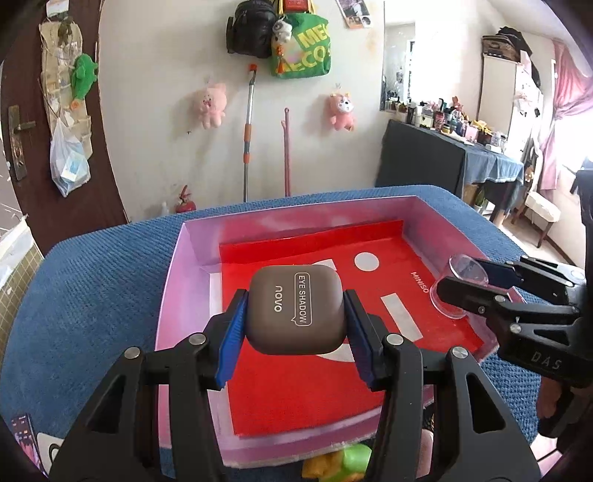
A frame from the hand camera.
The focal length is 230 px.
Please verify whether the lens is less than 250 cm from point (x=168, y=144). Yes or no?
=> yes
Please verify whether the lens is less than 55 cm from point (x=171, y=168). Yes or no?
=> no
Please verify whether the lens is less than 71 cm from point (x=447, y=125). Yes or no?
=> no
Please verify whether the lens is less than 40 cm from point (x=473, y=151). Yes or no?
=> no
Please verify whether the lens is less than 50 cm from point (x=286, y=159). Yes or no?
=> no
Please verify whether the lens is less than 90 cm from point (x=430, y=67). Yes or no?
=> no
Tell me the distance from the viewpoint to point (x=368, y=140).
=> approx. 143.2 cm
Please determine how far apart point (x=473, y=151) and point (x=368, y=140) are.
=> approx. 73.5 cm
